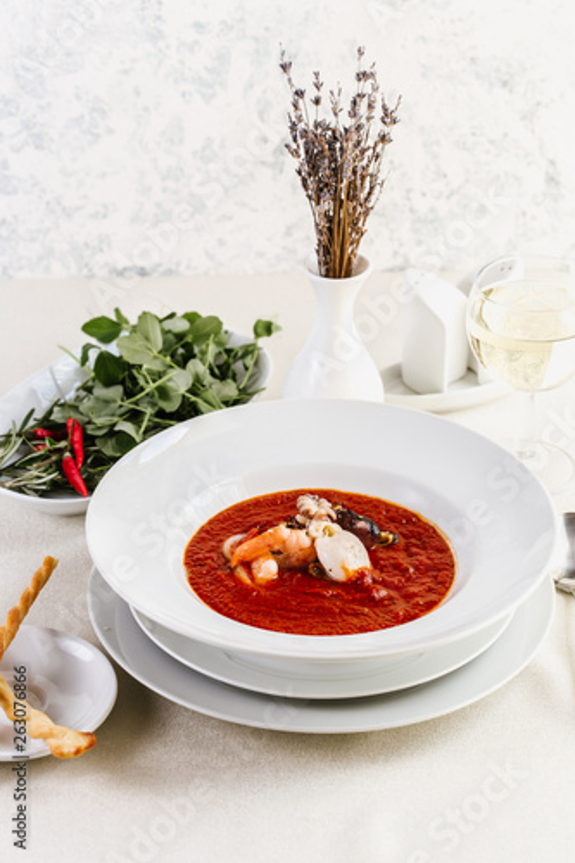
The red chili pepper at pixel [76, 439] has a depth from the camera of 1.016 m.
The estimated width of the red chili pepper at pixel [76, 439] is 0.010 m.
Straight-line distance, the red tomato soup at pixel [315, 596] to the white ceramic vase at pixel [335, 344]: 0.263 m.
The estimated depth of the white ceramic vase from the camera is 1.071 m.
